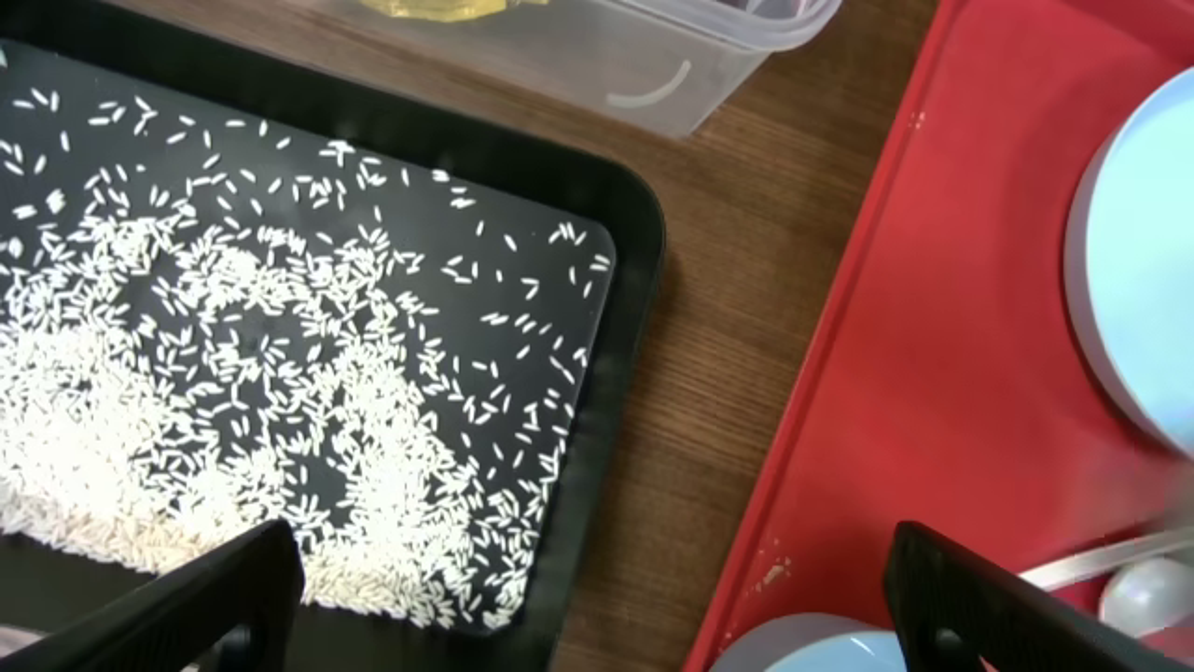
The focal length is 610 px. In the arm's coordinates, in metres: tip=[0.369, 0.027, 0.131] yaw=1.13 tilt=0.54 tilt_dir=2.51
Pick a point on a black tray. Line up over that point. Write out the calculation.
Black tray: at (631, 320)
Where the gripper would land: (554, 453)
Error right in the picture ~ 0.025 m
Error up in the picture ~ 0.050 m
Picture right, in the arm's axes = (cos(yaw), sin(yaw)) = (cos(1.13), sin(1.13)) = (0.427, 0.904)
Picture up, in the arm's axes = (-sin(yaw), cos(yaw)) = (-0.904, 0.427)
Move = error right * picture right + error up * picture up = 0.025 * (0.427, 0.904) + 0.050 * (-0.904, 0.427) = (-0.035, 0.044) m
Goal = tip + move = (0.369, 0.027) + (-0.035, 0.044) = (0.334, 0.071) m
Distance to move = sqrt((-0.035)**2 + 0.044**2) = 0.056 m
Lined up to begin with (within 0.02 m)? 0.056 >= 0.02, so no
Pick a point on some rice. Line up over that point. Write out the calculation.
Rice: at (222, 374)
Where the gripper would land: (554, 453)
Error right in the picture ~ -0.120 m
Error up in the picture ~ 0.029 m
Picture right, in the arm's axes = (cos(yaw), sin(yaw)) = (cos(1.13), sin(1.13)) = (0.427, 0.904)
Picture up, in the arm's axes = (-sin(yaw), cos(yaw)) = (-0.904, 0.427)
Move = error right * picture right + error up * picture up = -0.120 * (0.427, 0.904) + 0.029 * (-0.904, 0.427) = (-0.077, -0.096) m
Goal = tip + move = (0.369, 0.027) + (-0.077, -0.096) = (0.292, -0.069) m
Distance to move = sqrt((-0.077)**2 + (-0.096)**2) = 0.123 m
Lined up to begin with (within 0.02 m)? 0.123 >= 0.02, so no
